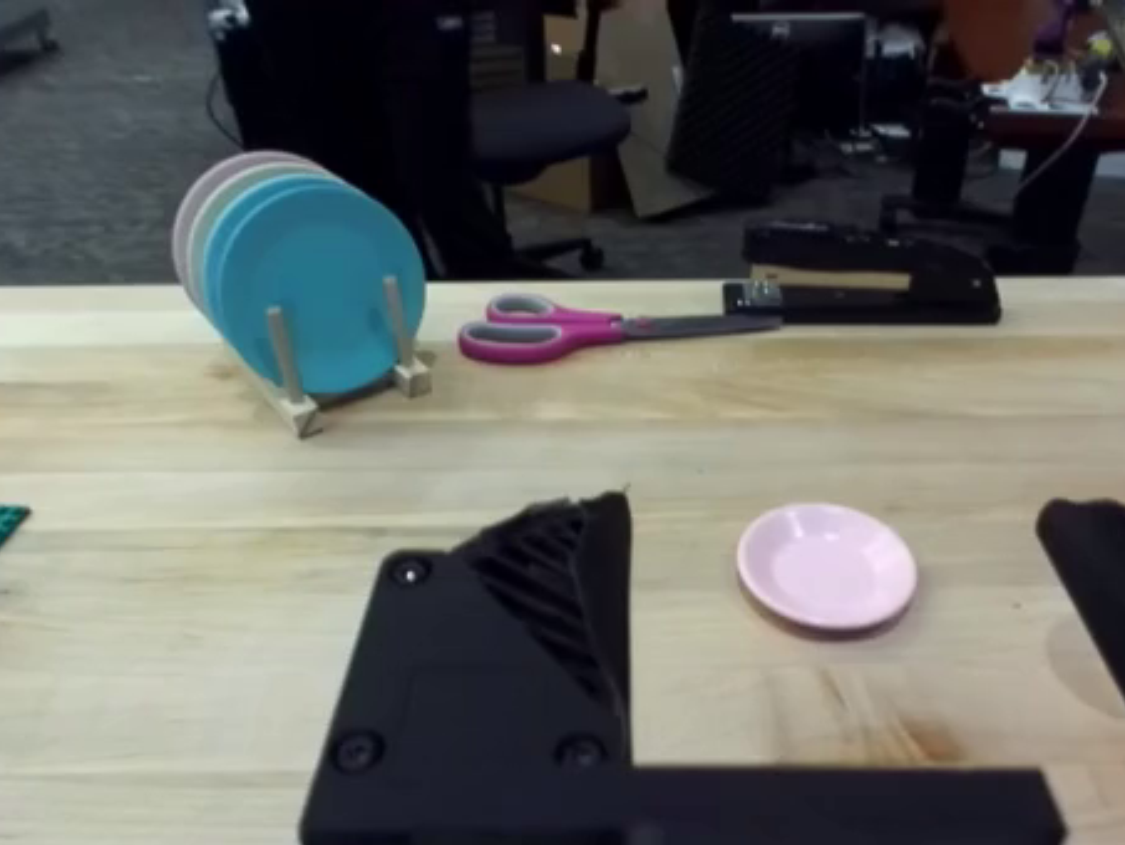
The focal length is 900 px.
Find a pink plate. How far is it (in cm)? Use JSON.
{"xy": [825, 560], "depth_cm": 41.6}
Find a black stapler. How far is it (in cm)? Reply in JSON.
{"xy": [835, 274], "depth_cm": 58.9}
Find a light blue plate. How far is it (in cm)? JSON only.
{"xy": [311, 249], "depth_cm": 48.6}
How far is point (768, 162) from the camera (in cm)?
302.2
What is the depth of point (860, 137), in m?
3.42
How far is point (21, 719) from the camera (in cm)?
35.3
